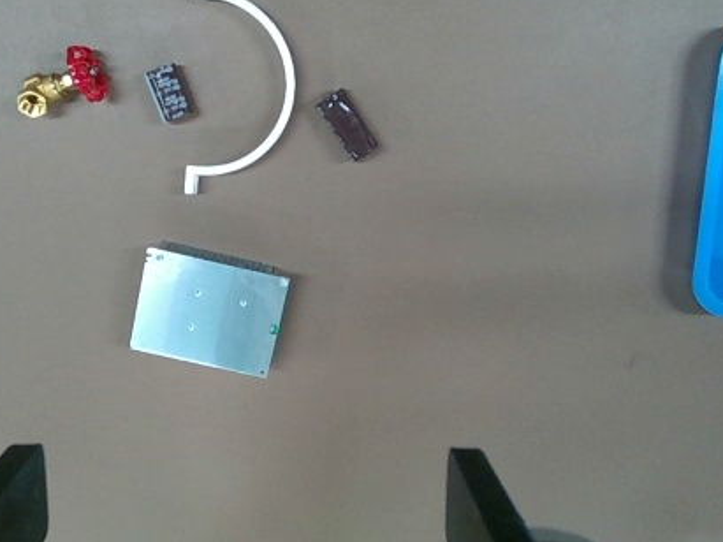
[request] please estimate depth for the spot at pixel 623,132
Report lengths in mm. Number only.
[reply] 644
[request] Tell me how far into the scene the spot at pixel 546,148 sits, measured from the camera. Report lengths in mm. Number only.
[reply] 641
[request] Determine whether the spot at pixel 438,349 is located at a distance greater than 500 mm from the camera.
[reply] yes
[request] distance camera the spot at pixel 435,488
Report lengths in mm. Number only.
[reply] 718
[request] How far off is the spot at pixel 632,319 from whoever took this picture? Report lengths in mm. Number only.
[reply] 691
